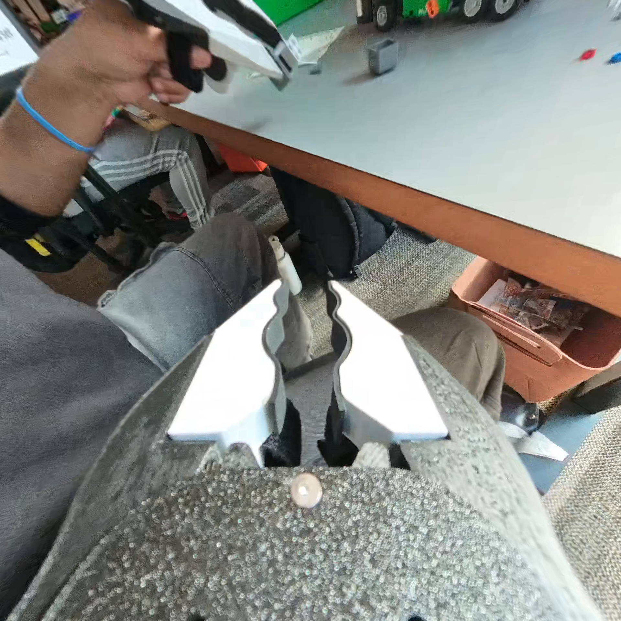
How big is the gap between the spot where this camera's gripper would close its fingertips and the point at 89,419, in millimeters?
216

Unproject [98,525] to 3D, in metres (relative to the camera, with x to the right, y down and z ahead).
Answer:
(-0.039, 0.040, 0.048)

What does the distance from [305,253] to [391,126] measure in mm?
834

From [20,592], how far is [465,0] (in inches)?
23.84

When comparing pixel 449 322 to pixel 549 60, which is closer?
pixel 549 60

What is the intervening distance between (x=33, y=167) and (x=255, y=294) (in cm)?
37.2

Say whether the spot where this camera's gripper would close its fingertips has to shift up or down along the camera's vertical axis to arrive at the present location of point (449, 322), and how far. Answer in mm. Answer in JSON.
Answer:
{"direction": "down", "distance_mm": 30}

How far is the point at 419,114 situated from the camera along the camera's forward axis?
218 millimetres

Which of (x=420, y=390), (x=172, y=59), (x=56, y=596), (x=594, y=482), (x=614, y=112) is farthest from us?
(x=594, y=482)

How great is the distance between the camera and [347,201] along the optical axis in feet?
2.85

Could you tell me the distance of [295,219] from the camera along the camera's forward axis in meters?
0.93

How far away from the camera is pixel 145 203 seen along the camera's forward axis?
1224 mm

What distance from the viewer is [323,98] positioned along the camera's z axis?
0.28 m

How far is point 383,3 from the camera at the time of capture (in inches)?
13.07

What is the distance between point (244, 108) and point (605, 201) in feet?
1.20

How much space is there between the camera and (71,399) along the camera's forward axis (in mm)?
208

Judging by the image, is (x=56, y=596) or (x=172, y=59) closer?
(x=56, y=596)

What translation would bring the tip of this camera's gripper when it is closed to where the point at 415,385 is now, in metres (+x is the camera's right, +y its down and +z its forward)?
(0.031, 0.037, -0.077)

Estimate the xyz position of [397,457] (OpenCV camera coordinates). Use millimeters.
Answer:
(21, 35, 63)

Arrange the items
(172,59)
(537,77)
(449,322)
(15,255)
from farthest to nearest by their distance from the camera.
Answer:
(15,255) > (449,322) > (172,59) > (537,77)

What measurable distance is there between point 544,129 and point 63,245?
4.384 ft

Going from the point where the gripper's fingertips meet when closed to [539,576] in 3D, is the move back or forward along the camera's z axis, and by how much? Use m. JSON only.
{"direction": "back", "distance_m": 0.110}

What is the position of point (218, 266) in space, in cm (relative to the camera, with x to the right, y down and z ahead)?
(-18.1, -8.7, 51.5)

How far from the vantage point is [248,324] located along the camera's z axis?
0.10 metres

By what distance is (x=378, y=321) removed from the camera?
0.10m

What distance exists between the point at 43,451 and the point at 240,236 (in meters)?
0.47

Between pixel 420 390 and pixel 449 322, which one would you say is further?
pixel 449 322
